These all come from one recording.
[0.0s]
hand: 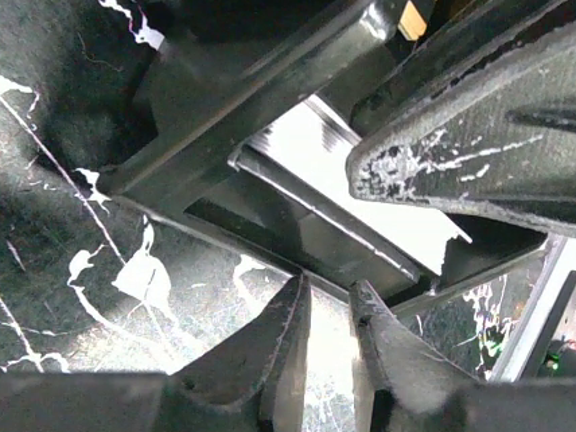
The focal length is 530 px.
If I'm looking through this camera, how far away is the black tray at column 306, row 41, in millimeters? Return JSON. {"result_mm": 87}
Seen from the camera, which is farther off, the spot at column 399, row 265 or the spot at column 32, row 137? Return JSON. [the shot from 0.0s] {"result": "spot at column 399, row 265"}
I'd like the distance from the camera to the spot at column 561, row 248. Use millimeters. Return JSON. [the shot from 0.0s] {"result_mm": 423}
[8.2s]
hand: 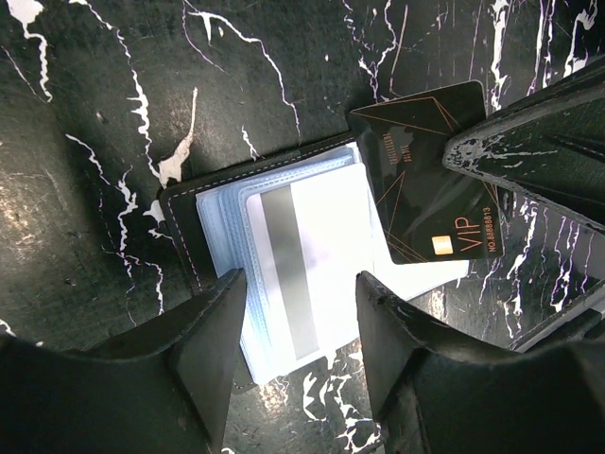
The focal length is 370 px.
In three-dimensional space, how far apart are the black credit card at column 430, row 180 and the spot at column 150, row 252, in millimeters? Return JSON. {"result_mm": 122}
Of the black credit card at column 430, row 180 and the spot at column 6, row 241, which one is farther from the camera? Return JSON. {"result": "black credit card at column 430, row 180"}
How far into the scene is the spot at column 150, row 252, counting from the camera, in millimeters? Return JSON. {"result_mm": 140}
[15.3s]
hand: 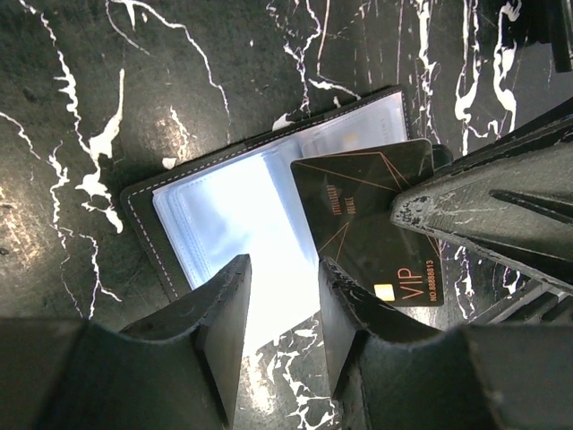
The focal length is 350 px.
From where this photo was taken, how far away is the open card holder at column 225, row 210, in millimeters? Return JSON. {"result_mm": 158}
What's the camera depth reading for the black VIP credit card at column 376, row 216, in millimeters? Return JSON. {"result_mm": 144}
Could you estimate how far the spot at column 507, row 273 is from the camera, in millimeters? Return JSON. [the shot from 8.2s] {"result_mm": 263}
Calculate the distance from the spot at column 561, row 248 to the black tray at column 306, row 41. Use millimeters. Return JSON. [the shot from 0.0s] {"result_mm": 410}
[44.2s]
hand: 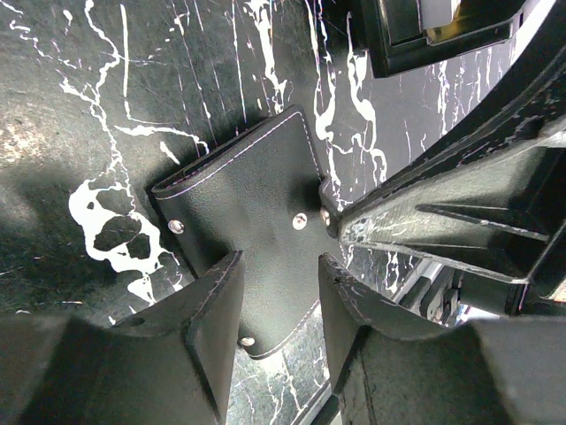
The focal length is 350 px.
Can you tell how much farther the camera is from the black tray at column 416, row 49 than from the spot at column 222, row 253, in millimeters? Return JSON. {"result_mm": 27}
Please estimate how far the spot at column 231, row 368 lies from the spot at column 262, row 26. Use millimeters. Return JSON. {"result_mm": 143}
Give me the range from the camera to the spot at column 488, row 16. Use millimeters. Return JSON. {"result_mm": 169}
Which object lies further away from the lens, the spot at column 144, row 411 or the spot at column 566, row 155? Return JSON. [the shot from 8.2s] {"result": "spot at column 566, row 155"}
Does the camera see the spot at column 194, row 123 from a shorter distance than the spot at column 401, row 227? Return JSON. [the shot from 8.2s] {"result": true}
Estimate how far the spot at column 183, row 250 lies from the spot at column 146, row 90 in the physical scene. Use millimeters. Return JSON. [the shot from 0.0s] {"result_mm": 49}
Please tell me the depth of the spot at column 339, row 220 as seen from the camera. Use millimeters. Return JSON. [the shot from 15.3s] {"result_mm": 150}
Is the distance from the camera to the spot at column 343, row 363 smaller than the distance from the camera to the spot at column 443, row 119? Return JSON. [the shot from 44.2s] {"result": true}
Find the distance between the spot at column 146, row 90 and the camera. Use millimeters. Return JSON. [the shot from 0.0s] {"result_mm": 134}
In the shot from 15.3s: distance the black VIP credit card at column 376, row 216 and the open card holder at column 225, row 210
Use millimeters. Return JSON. {"result_mm": 66}
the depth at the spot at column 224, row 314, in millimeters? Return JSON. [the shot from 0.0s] {"result_mm": 175}
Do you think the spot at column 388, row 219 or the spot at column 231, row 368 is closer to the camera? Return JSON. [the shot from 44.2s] {"result": "spot at column 231, row 368"}
